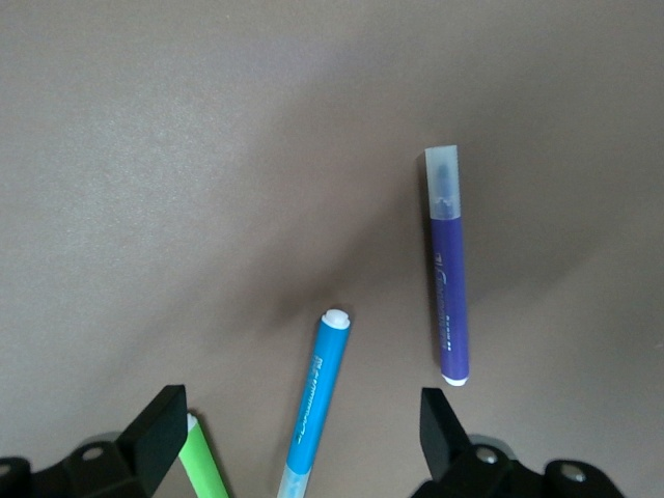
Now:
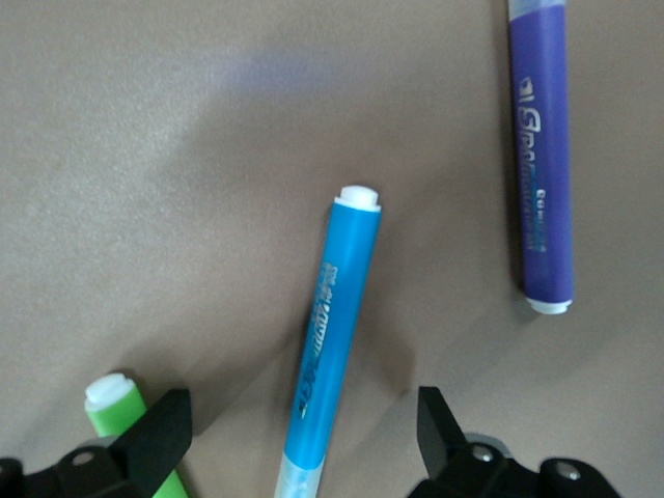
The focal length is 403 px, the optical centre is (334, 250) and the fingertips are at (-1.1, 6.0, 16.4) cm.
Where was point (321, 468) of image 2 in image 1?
[309, 473]
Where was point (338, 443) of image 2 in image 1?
[319, 455]
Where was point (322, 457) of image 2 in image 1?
[309, 466]
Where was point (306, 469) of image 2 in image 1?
[299, 474]
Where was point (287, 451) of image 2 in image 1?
[288, 462]
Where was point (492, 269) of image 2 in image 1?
[420, 347]
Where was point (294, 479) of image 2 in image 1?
[291, 480]
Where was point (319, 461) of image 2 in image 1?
[307, 469]
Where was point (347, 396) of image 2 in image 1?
[326, 428]
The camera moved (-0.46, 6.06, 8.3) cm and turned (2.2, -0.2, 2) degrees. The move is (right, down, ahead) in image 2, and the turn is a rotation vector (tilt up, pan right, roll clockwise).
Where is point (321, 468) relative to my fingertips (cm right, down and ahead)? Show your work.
Same point in image 1: (309, 473)
Lens distortion: small
Without the rotation = (309, 473) rotated by (-2.2, 0.2, -2) degrees = (318, 494)
Shift in y = 494 - 468 = 26 px
Pixels from centre = 494 - 250 = 244 px
Depth = (focal length * move down - pixels from centre * move ahead) / shift = (403 * 6.06 - 244 * 8.3) / 26 = (2442.18 - 2025.2) / 26 = 416.98 / 26 = 16.0 cm
Right of the camera = (x - centre x) * depth / focal length = (321 - 334) * 16.0 / 403 = -0.5 cm
Down from the camera = (y - centre y) * depth / focal length = (468 - 250) * 16.0 / 403 = 8.7 cm
From the fingertips = (right, down, depth) - fingertips = (-0.5, 8.7, 16.0) - (-1.1, 6.0, 16.4) = (0.6, 2.7, -0.4) cm
Would the fingertips close on that exact spot? no
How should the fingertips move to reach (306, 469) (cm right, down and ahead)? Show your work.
Same point in image 1: (299, 474)
Lens distortion: small
Without the rotation = (299, 474) rotated by (-2.2, 0.2, -2) degrees = (308, 496)
Shift in y = 496 - 469 = 27 px
Pixels from centre = 496 - 250 = 246 px
Depth = (focal length * move down - pixels from centre * move ahead) / shift = (403 * 6.06 - 246 * 8.3) / 27 = (2442.18 - 2041.8) / 27 = 400.38 / 27 = 14.8 cm
Right of the camera = (x - centre x) * depth / focal length = (306 - 334) * 14.8 / 403 = -1.0 cm
Down from the camera = (y - centre y) * depth / focal length = (469 - 250) * 14.8 / 403 = 8.0 cm
From the fingertips = (right, down, depth) - fingertips = (-1.0, 8.0, 14.8) - (-1.1, 6.0, 16.4) = (0.1, 2.0, -1.6) cm
Would the fingertips close on that exact spot? no
